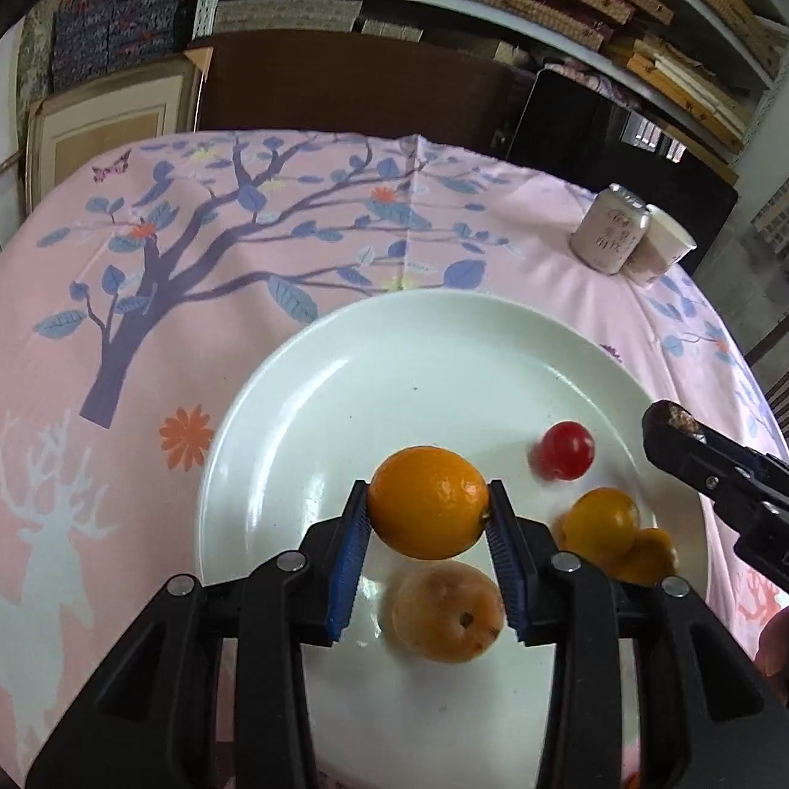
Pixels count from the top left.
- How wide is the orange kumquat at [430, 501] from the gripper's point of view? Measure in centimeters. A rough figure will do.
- 4cm, roughly.
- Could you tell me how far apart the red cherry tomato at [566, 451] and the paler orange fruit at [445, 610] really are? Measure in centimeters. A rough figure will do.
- About 10cm.
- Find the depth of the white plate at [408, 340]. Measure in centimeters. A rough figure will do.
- I'd say 20cm.
